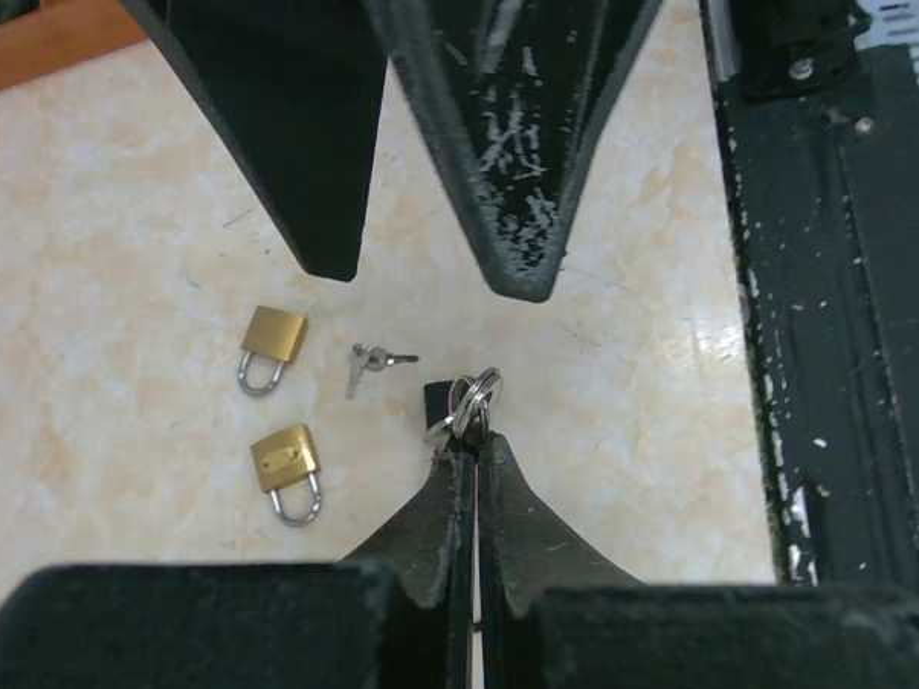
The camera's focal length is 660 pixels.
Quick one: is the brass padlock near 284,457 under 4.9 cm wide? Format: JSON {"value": true}
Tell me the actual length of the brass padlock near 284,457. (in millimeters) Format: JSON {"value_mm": 58}
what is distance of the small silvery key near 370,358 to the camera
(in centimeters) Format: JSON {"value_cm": 41.6}
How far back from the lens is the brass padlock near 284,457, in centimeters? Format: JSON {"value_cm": 39.6}
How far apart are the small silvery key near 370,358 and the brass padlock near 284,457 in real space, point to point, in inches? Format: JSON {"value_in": 3.1}
